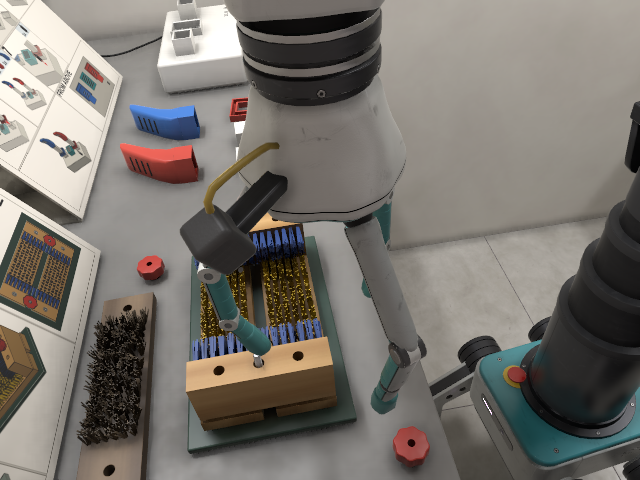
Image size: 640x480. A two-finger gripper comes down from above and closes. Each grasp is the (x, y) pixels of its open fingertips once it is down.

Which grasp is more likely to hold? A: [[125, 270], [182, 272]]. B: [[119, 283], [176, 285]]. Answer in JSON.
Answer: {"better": "A", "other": "slips"}

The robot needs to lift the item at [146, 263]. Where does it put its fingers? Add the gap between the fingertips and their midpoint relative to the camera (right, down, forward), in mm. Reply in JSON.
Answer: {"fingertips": [[131, 281], [173, 263]], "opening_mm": 51, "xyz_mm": [-197, 38, 599]}

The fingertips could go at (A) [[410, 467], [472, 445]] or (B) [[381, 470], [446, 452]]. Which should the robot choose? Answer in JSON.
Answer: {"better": "B", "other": "finger_hits_object"}

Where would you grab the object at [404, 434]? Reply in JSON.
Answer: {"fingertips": [[380, 444], [441, 458]]}

